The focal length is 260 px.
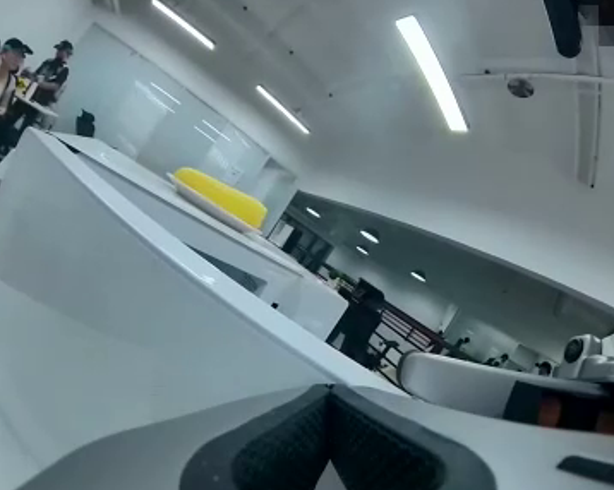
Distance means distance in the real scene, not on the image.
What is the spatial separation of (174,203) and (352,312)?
2.005 metres

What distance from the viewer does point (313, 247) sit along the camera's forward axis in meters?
5.848

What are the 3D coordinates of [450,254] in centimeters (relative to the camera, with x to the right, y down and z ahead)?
(289.1, 16.7, 478.2)

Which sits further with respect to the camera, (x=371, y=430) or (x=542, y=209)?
(x=542, y=209)

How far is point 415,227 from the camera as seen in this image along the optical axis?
3493 mm

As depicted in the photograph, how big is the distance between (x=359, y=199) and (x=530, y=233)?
2714 millimetres

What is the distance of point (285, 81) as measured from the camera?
490.5 centimetres

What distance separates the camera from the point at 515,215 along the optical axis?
2.571m

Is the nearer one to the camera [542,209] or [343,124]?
[542,209]

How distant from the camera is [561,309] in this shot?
3571 mm

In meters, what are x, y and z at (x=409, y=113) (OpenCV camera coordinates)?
(1.543, -2.055, 3.615)

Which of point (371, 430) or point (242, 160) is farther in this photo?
point (242, 160)

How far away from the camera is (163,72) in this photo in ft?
13.502

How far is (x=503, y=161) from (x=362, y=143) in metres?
2.660

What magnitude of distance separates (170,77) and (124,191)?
5.594 meters

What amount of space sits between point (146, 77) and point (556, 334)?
30.253 ft

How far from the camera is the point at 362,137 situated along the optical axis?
4862 mm

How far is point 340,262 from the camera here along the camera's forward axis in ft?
20.151

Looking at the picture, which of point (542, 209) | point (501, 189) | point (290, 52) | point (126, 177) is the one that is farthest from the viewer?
point (290, 52)

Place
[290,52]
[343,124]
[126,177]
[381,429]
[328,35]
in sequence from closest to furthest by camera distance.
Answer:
[381,429]
[126,177]
[328,35]
[290,52]
[343,124]

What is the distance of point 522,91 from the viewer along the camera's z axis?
135.4cm

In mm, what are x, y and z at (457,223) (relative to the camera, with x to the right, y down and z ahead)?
(1961, -303, 3079)

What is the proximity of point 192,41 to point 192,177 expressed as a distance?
5.802m
